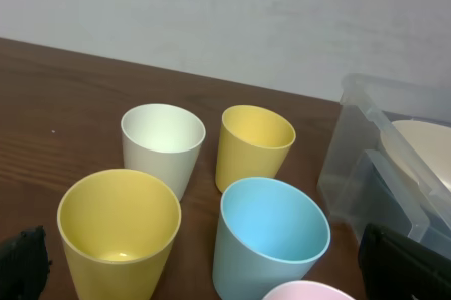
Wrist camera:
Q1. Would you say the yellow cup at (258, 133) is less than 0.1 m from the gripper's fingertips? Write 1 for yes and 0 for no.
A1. 0

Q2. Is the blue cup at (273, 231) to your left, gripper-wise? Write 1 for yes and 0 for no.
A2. 0

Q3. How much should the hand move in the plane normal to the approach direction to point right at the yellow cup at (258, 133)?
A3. Right 0.07 m; down 0.09 m

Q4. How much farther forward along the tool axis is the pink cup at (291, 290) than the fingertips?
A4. 0.06 m

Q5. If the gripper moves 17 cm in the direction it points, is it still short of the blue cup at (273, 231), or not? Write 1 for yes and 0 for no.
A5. 0

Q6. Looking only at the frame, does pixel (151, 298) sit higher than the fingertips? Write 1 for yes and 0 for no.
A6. 0

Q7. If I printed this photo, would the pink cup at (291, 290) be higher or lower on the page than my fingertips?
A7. Lower

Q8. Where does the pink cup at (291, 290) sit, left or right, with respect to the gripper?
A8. Right

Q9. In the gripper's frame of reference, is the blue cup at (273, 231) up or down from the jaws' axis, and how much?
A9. Down 0.13 m

